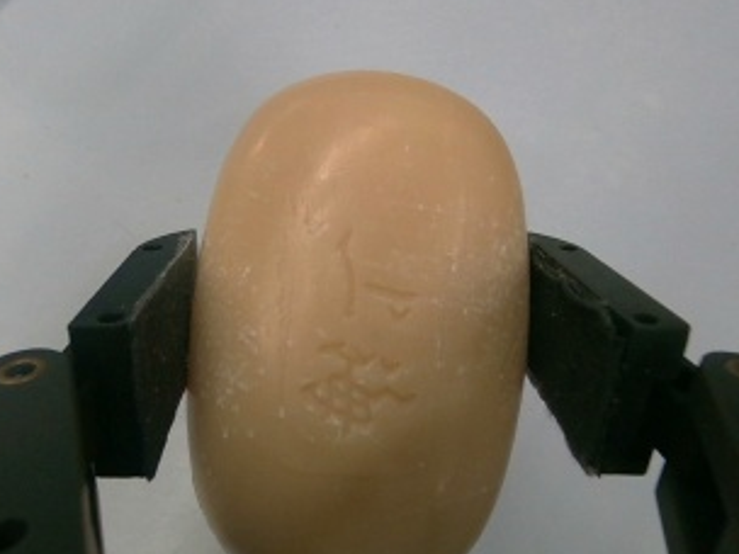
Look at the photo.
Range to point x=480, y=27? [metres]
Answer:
0.197
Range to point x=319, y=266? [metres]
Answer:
0.077
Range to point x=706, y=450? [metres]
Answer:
0.068
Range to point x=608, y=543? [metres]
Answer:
0.160
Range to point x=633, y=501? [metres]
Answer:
0.162
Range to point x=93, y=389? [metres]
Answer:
0.071
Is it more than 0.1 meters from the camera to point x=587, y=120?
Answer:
Yes
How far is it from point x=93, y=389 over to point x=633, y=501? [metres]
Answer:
0.156
